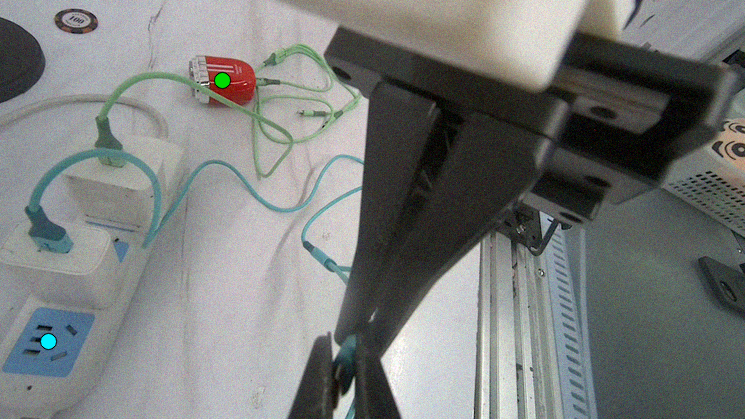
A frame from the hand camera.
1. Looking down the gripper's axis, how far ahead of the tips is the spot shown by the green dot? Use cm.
29.9 centimetres
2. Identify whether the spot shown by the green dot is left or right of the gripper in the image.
left
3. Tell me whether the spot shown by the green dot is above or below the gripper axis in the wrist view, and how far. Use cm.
up 0.7 centimetres
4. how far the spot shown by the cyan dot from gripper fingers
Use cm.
21.4 centimetres
